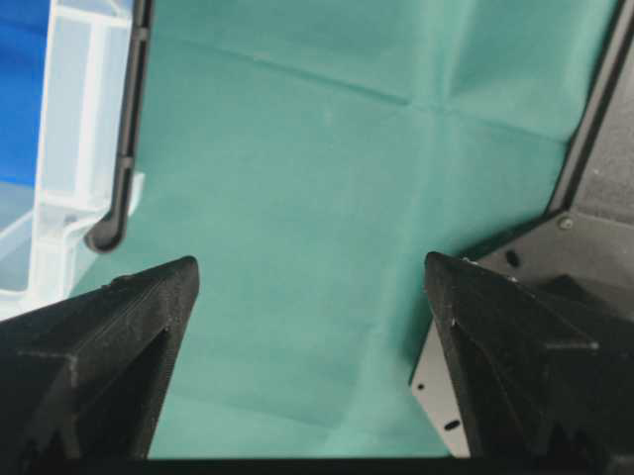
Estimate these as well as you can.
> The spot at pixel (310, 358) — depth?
45.3 centimetres
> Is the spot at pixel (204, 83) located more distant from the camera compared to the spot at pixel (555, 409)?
Yes
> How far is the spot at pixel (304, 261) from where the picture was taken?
43.0 centimetres
